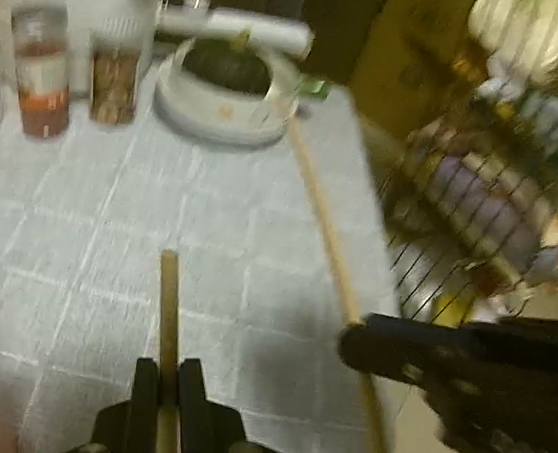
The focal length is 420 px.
At what distance from the camera does the spot at pixel 76,145 appear? Reply in plain English. Answer: The estimated depth of the spot at pixel 76,145 from the camera is 41.5 centimetres.
Checking: how far is the spot at pixel 163,161 from my camera right now? Reply in plain English. Answer: The spot at pixel 163,161 lies at roughly 43.9 centimetres from the camera.
Compute the depth of the spot at pixel 288,358 in camera coordinates. Reply in plain English. Answer: In this image, the depth of the spot at pixel 288,358 is roughly 33.0 centimetres.
